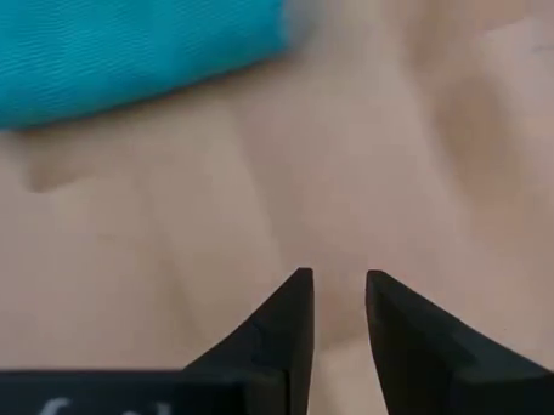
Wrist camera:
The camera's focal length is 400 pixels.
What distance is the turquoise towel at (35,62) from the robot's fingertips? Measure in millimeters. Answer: 155 mm
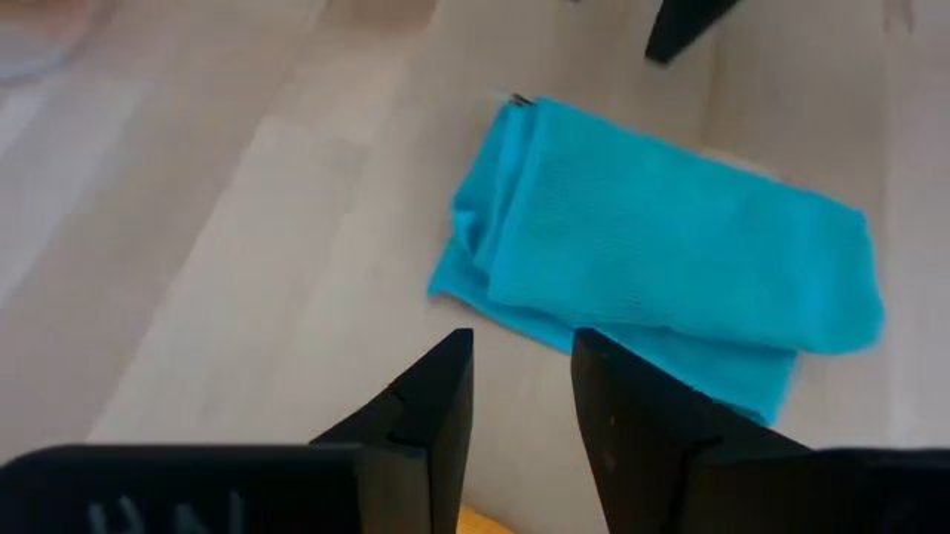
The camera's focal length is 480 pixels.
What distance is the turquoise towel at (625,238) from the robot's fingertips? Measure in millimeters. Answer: 86 mm
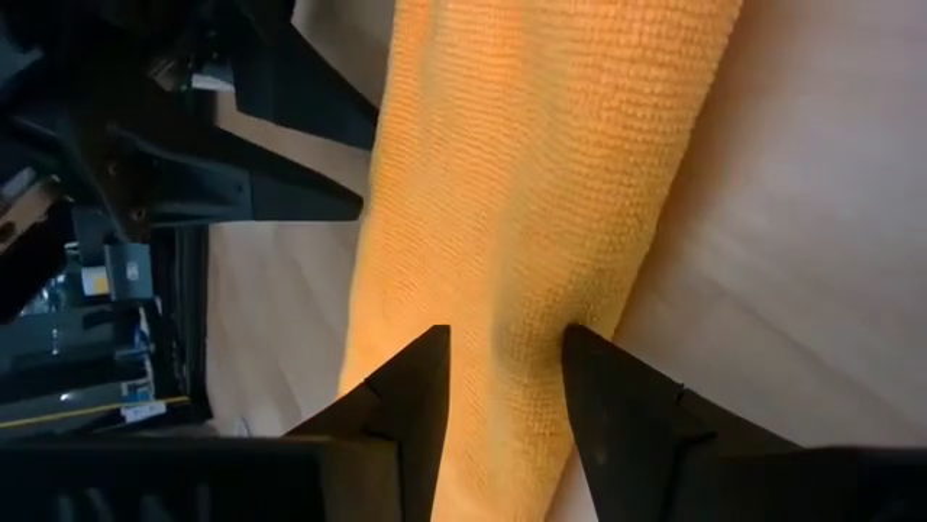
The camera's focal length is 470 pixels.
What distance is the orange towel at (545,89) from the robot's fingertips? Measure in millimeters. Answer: 58 mm
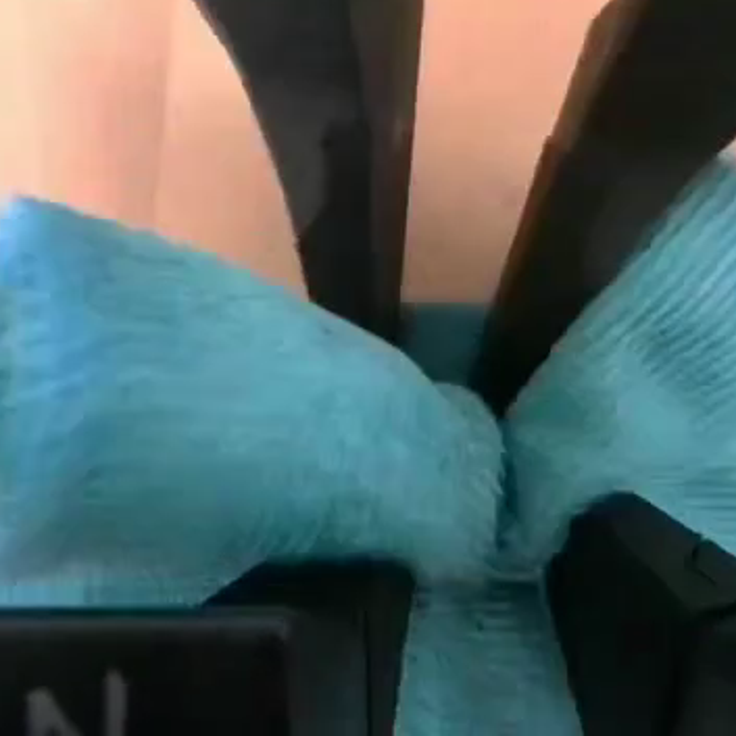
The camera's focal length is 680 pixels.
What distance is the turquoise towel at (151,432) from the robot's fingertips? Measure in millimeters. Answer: 53 mm
